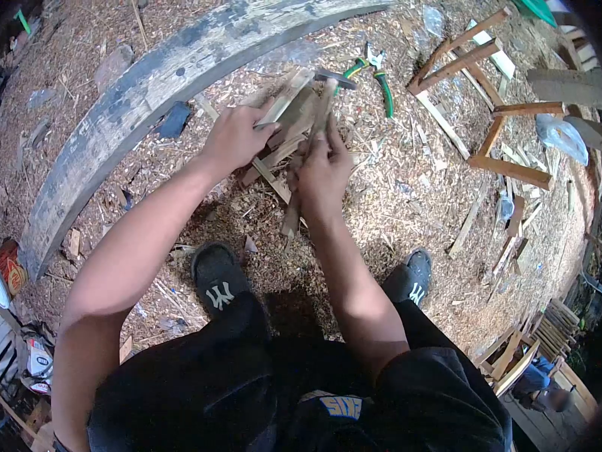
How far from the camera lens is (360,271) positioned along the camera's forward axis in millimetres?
299

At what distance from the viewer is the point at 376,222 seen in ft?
1.532

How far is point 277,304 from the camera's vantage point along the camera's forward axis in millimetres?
505

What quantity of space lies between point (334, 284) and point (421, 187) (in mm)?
307

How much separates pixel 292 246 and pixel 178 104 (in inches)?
13.65

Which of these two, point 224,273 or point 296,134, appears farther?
point 224,273

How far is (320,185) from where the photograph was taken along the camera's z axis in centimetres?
27.9

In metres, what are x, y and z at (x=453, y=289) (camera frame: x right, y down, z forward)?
(0.477, 0.191, 0.588)

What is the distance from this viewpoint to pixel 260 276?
48.1 cm

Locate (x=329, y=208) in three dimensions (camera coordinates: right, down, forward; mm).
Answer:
(35, -21, 285)

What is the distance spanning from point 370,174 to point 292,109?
0.631ft

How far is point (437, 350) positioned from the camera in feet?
0.860

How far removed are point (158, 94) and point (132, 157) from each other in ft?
0.481

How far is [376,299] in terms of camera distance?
11.78 inches

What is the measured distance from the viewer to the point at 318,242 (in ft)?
1.008

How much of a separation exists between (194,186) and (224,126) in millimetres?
98

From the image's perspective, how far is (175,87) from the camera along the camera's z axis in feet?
0.895

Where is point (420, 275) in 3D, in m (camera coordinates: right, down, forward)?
(0.288, 0.117, 0.494)

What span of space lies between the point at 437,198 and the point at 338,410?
473 millimetres
